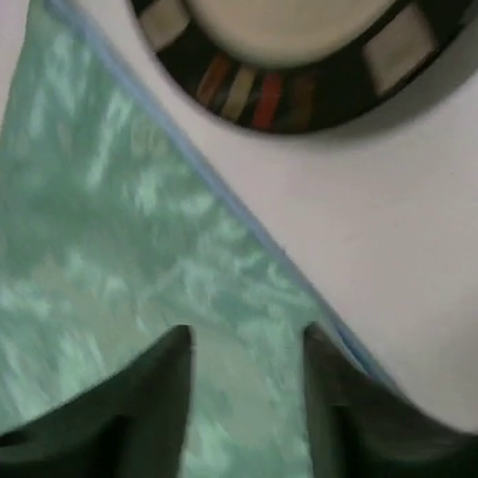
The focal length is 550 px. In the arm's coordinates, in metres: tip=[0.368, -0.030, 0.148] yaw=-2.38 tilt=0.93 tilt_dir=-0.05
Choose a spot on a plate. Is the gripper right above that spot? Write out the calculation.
Plate: at (305, 13)
Where the gripper would land: (443, 254)
Offset right in the image ≈ -0.065 m
Offset up in the image ≈ 0.104 m
Image right, in the arm's axes = (cos(yaw), sin(yaw)) = (cos(-2.38), sin(-2.38)) = (-0.724, -0.690)
Image up, in the arm's axes = (-sin(yaw), cos(yaw)) = (0.690, -0.724)
Move = offset right × image right + offset up × image up = -0.065 × (-0.724, -0.690) + 0.104 × (0.690, -0.724) = (0.119, -0.030) m
Target = tip + move = (0.368, -0.030) + (0.119, -0.030) = (0.487, -0.060) m
Length of the move = √(0.119² + (-0.030)²) = 0.123 m
Lined up (within 0.02 m)? 0.123 ≥ 0.02, so no
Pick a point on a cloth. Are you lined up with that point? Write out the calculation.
Cloth: at (99, 276)
Where the gripper would land: (443, 254)
Offset right in the image ≈ -0.254 m
Offset up in the image ≈ -0.051 m
Image right, in the arm's axes = (cos(yaw), sin(yaw)) = (cos(-2.38), sin(-2.38)) = (-0.724, -0.690)
Image up, in the arm's axes = (-sin(yaw), cos(yaw)) = (0.690, -0.724)
Move = offset right × image right + offset up × image up = -0.254 × (-0.724, -0.690) + (-0.051) × (0.690, -0.724) = (0.149, 0.212) m
Target = tip + move = (0.368, -0.030) + (0.149, 0.212) = (0.517, 0.182) m
Length of the move = √(0.149² + 0.212²) = 0.259 m
Lined up (within 0.02 m)? 0.259 ≥ 0.02, so no
